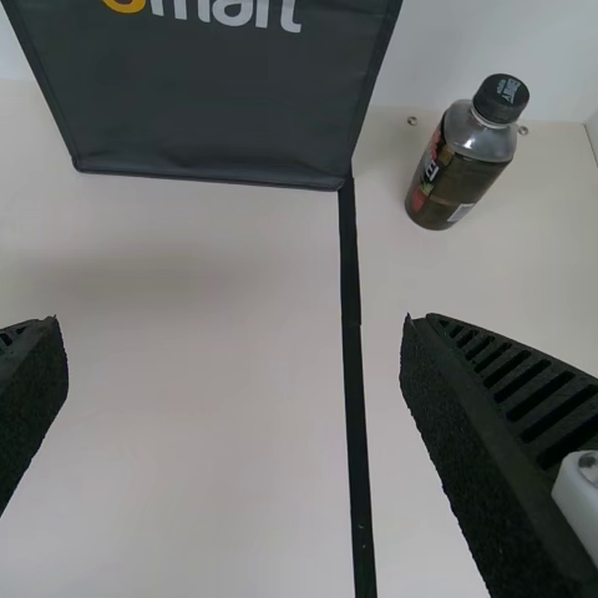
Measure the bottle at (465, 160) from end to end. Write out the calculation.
True size ≈ 16.3 cm
Endpoints: (432, 228), (508, 75)
Size in pixels = sqrt((508 - 432)^2 + (228 - 75)^2) = 171 px
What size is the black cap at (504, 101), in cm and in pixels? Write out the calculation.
True size ≈ 4.0 cm
Endpoints: (481, 85), (521, 112)
Size in pixels = sqrt((521 - 481)^2 + (112 - 85)^2) = 48 px
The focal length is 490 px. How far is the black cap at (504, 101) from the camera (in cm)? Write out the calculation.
Depth = focal length * true size / size in pixels = 490 * 4.0 / 48 = 40.8 cm
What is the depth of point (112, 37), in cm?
39.0
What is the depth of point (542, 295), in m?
0.502
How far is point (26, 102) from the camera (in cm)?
56.9
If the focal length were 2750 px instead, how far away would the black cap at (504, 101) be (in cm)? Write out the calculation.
Depth = focal length * true size / size in pixels = 2750 * 4.0 / 48 = 229.2 cm
